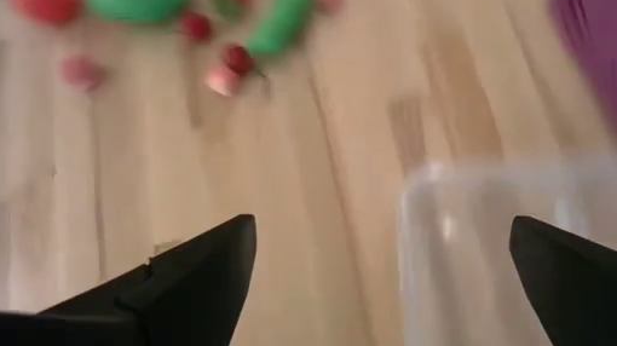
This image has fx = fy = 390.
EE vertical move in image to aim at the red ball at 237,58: up
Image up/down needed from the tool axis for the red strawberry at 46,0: up
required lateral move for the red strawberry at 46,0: left
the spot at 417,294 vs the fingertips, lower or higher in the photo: lower
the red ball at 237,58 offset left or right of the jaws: 4.2in left
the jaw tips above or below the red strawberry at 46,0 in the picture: below
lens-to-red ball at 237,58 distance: 13.3in
